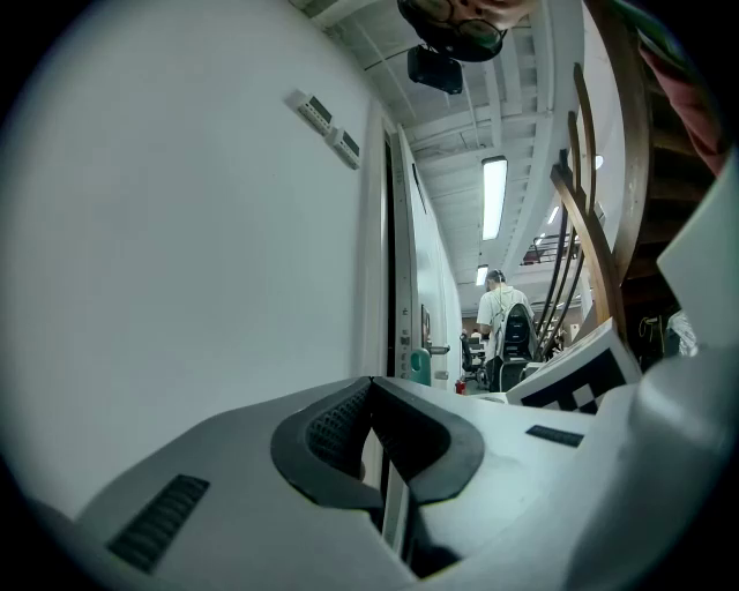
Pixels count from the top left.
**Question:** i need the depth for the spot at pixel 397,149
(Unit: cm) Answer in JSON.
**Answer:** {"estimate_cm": 63}

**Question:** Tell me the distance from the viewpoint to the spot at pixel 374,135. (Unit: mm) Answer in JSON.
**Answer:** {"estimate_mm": 508}

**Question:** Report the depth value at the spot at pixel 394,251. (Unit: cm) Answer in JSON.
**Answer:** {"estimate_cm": 54}

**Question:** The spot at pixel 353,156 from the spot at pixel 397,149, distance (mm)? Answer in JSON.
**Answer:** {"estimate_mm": 430}

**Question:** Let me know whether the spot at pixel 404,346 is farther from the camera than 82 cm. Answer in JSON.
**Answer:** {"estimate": false}

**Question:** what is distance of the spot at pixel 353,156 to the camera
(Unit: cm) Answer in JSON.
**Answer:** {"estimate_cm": 36}

